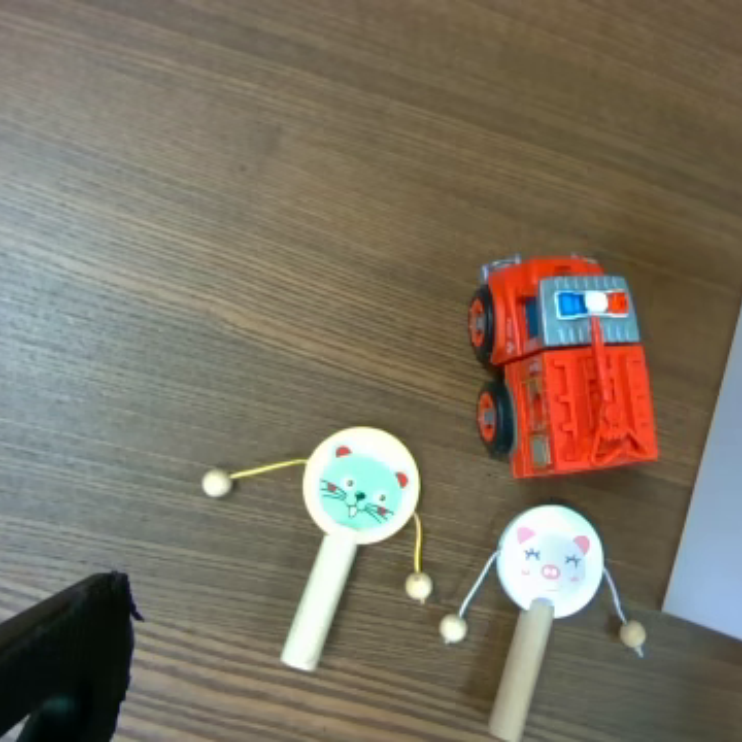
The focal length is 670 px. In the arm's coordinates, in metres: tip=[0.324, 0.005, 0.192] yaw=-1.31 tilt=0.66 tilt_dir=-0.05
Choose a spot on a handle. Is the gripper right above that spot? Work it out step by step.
Handle: pixel (324, 586)
Where the gripper would land: (344, 527)
Error right in the image ~ -0.007 m
Error up in the image ~ -0.024 m
Image right, in the arm's axes = (cos(yaw), sin(yaw)) = (cos(-1.31), sin(-1.31)) = (0.258, -0.966)
Image up, in the arm's axes = (-sin(yaw), cos(yaw)) = (0.966, 0.258)
Move = error right * image right + error up * image up = -0.007 * (0.258, -0.966) + (-0.024) * (0.966, 0.258) = (-0.025, 0.001) m
Target = tip + move = (0.324, 0.005) + (-0.025, 0.001) = (0.299, 0.006) m
Distance to move = sqrt((-0.025)**2 + 0.001**2) = 0.025 m
Lined up (within 0.02 m)? 0.025 >= 0.02, so no
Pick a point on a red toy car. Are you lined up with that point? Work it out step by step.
Red toy car: pixel (553, 326)
Where the gripper would land: (344, 527)
Error right in the image ~ 0.073 m
Error up in the image ~ 0.078 m
Image right, in the arm's axes = (cos(yaw), sin(yaw)) = (cos(-1.31), sin(-1.31)) = (0.258, -0.966)
Image up, in the arm's axes = (-sin(yaw), cos(yaw)) = (0.966, 0.258)
Move = error right * image right + error up * image up = 0.073 * (0.258, -0.966) + 0.078 * (0.966, 0.258) = (0.094, -0.050) m
Target = tip + move = (0.324, 0.005) + (0.094, -0.050) = (0.418, -0.045) m
Distance to move = sqrt(0.094**2 + (-0.050)**2) = 0.106 m
Lined up (within 0.02 m)? 0.106 >= 0.02, so no
